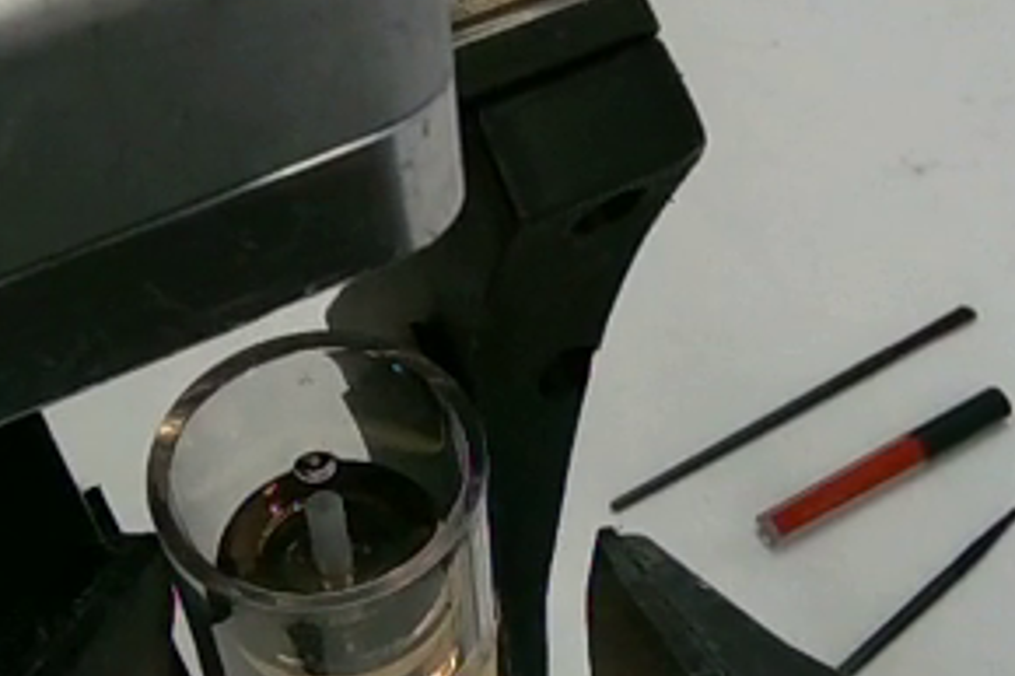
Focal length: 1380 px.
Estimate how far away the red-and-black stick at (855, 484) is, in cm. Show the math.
Actual span ≈ 10.5 cm
Edges: (765, 534), (1010, 399)
Span in the image = √((1010 − 765)² + (534 − 399)²) = 280 px
Distance = focal length × actual span ÷ span in the image = 1380 × 10.5 ÷ 280 = 51.8 cm
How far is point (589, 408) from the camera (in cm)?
54.5
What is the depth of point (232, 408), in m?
0.148
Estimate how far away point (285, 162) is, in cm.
6.8
